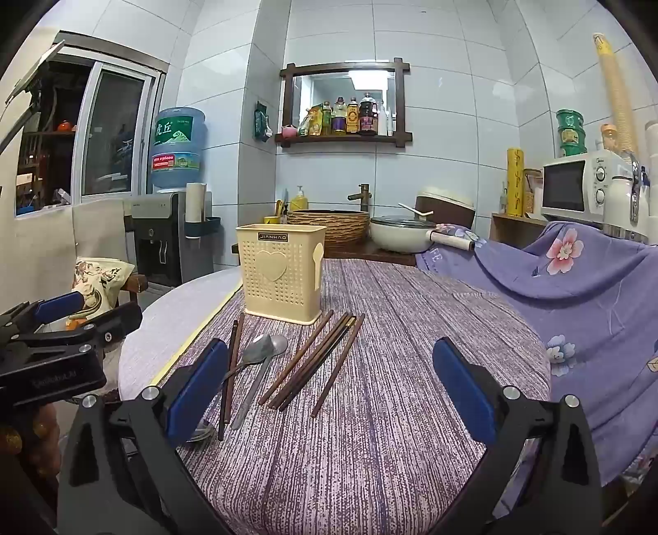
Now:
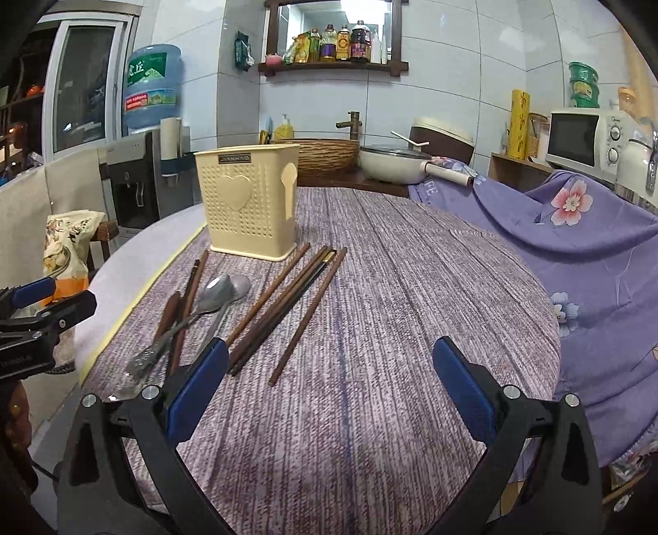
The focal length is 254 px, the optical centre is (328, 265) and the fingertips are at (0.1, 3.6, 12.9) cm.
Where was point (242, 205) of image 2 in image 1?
[277, 277]
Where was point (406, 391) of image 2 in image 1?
[418, 418]
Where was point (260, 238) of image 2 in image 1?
[292, 305]
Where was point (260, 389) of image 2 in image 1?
[304, 420]
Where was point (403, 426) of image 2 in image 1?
[417, 442]
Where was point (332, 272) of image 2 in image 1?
[354, 334]
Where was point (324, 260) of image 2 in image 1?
[347, 324]
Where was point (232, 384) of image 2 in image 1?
[280, 417]
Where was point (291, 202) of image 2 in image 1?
[318, 276]
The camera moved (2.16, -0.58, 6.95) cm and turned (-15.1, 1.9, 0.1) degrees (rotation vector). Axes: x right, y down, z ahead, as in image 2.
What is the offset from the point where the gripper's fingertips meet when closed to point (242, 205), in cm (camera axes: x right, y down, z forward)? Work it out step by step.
Same point in image 1: (277, 277)
Lens distortion: too large to triangulate
Depth by eye ≈ 31.9 cm
Right of the camera ≈ -11.6 cm
Down from the camera ≈ -8.0 cm
Offset = (right, down, depth) - fingertips = (-11.6, -8.0, 31.9) - (0.1, 3.6, 12.9) = (-11.7, -11.6, 19.0) cm
Would closing now pinch that exact spot? no
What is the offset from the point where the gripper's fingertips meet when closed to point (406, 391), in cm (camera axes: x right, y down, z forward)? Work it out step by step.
Same point in image 1: (418, 418)
Lens distortion: too large to triangulate
Depth by eye ≈ 17.4 cm
Right of the camera ≈ 6.1 cm
Down from the camera ≈ 9.8 cm
Offset = (right, down, depth) - fingertips = (6.1, 9.8, 17.4) - (0.1, 3.6, 12.9) = (6.0, 6.2, 4.5) cm
Would closing now pinch that exact spot? no
